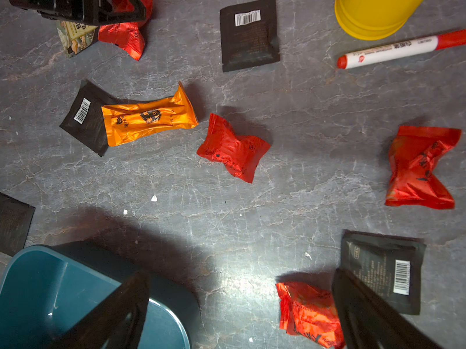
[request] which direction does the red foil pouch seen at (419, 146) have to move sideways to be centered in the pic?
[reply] left
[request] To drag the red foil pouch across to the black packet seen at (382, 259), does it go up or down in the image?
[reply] down
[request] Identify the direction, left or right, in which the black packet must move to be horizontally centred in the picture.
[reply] left
